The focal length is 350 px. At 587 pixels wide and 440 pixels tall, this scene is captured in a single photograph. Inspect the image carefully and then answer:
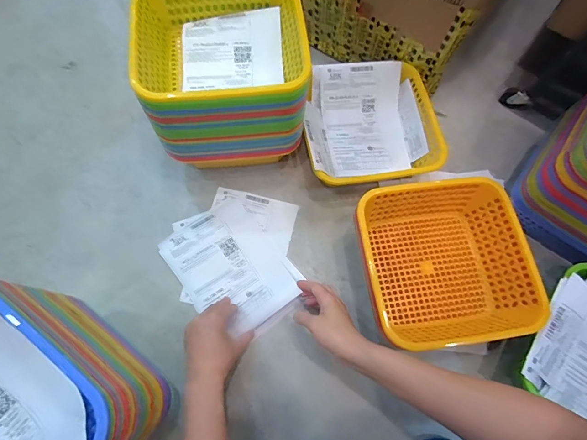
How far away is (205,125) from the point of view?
1.565 feet

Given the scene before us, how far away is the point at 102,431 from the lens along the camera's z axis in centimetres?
26.4

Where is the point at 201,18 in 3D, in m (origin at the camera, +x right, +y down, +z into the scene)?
(-0.143, -0.314, 0.534)

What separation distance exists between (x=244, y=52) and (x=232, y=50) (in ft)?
0.06

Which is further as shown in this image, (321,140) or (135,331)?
(321,140)

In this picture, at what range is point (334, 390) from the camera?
518 millimetres

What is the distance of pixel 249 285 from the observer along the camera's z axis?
557 mm

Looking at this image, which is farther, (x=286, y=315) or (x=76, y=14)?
(x=76, y=14)

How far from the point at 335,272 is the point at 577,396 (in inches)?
14.07

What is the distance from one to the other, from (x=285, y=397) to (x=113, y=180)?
47.1 centimetres

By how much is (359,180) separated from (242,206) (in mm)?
204

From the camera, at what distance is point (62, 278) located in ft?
1.79

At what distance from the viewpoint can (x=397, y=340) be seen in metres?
0.44

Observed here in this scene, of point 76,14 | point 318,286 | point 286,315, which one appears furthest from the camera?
point 76,14

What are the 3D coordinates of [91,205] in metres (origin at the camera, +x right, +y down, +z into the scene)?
(-0.357, -0.025, 0.601)

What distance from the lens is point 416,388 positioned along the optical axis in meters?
0.38

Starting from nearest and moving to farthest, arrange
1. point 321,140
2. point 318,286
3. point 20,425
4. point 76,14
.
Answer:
point 20,425 → point 318,286 → point 321,140 → point 76,14

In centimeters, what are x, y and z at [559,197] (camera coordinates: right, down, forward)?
(36.3, -3.0, 48.5)

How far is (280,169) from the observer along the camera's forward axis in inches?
25.41

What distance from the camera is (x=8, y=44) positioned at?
27.44 inches

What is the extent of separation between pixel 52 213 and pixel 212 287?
318 millimetres

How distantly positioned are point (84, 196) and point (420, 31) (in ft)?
2.10
